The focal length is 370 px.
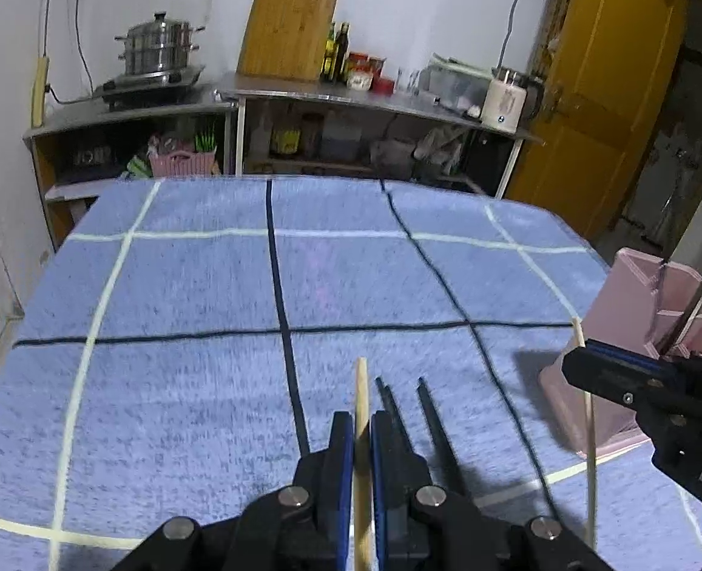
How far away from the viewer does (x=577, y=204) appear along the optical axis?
5.400 ft

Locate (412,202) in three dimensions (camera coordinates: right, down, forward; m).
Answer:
(0.087, -0.118, 0.516)

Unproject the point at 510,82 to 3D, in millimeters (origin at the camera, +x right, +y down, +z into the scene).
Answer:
(567, -753, 1127)

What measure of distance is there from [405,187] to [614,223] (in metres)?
3.316

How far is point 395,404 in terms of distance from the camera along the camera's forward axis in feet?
0.840

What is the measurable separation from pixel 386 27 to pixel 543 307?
4.728ft

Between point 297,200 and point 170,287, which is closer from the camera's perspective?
point 170,287

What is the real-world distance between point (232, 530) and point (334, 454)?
0.035 meters

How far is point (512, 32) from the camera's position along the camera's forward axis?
1.360 meters

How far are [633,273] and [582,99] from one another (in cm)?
155.8

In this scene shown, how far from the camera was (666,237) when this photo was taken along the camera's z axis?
109.17 inches

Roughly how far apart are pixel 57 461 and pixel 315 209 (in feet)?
1.268

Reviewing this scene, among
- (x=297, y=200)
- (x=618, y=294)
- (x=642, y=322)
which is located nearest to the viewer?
(x=642, y=322)

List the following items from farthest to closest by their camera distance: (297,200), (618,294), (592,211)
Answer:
1. (592,211)
2. (297,200)
3. (618,294)

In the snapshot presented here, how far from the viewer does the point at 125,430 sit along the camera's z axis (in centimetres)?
19.8

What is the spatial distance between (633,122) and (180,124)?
201.0 cm

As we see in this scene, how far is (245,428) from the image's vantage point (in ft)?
0.727

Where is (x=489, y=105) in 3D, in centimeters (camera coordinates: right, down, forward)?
(50.4, -67.7, 120.5)

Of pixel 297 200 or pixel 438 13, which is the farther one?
pixel 438 13

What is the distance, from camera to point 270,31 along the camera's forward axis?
47.18 inches

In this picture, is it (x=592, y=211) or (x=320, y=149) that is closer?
(x=320, y=149)

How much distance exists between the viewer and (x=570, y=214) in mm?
1674

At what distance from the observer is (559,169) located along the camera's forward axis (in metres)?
1.483
